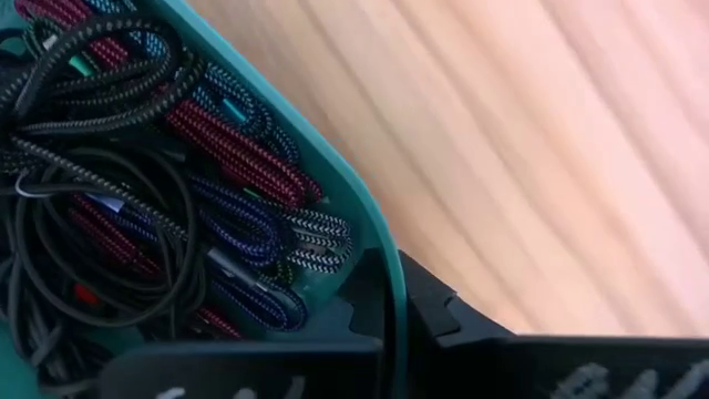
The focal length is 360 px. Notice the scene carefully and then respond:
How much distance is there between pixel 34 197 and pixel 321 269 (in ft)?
0.360

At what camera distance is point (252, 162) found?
0.131 meters

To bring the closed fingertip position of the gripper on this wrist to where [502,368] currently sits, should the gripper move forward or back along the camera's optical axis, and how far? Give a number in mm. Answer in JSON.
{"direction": "back", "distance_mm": 69}

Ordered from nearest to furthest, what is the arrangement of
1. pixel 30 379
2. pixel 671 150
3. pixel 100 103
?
pixel 100 103 → pixel 30 379 → pixel 671 150

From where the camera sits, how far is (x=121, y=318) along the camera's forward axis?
14.0cm

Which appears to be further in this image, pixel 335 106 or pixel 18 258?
pixel 335 106

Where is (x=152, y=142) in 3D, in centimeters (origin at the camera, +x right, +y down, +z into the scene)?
(-7.4, -2.2, 13.3)

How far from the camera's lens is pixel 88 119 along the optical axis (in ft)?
0.412

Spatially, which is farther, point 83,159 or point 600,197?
point 600,197

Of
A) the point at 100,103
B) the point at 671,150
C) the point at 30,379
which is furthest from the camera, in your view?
the point at 671,150

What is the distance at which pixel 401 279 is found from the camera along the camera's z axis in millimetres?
84

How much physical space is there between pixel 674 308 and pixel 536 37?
0.505 ft

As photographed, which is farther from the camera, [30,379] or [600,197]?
[600,197]

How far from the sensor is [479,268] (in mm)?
191

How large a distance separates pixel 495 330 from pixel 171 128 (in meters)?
0.127

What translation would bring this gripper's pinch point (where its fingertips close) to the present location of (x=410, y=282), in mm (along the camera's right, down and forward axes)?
(3, 0, -27)

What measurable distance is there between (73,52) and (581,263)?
0.766ft

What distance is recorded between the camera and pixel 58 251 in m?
0.138

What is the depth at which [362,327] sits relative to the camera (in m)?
0.062

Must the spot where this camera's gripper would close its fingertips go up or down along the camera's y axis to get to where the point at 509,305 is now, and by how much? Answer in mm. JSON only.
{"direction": "down", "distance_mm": 37}

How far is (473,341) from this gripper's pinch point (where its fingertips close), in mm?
54

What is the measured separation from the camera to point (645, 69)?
171mm

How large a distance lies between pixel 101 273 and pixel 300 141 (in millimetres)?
95

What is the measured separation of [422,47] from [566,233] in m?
0.120

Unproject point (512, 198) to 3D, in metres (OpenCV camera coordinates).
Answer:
(0.082, -0.001, 0.185)

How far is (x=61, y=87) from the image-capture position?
0.122 m

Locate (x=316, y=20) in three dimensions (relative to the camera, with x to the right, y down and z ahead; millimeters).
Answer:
(-18, -92, 183)
